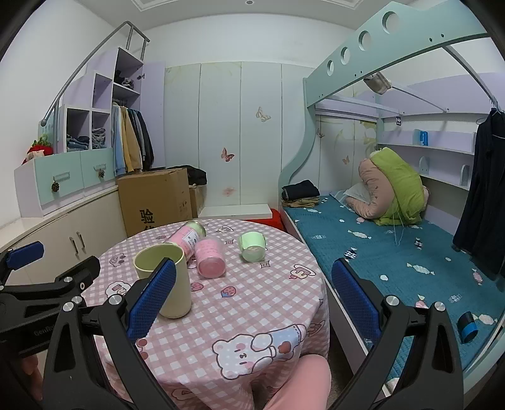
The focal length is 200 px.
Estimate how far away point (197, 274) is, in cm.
37.7
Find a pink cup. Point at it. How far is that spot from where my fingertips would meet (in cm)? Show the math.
Where the fingertips would meet: pixel (254, 259), depth ≈ 12.9 cm
Pink cup: pixel (209, 257), depth ≈ 35.0 cm
Ahead = object depth - fingertip depth = 35.0 - 12.9 = 22.1 cm
Right of the fingertips ≈ -8.2 cm
Down from the fingertips ≈ 6.0 cm
Total distance = √(ahead² + right² + down²) = √(22.1² + (-8.2)² + 6.0²) = 24.3 cm
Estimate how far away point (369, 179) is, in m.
1.35
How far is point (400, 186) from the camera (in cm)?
111.9
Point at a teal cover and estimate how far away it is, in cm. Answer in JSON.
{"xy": [394, 252], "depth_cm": 84.6}
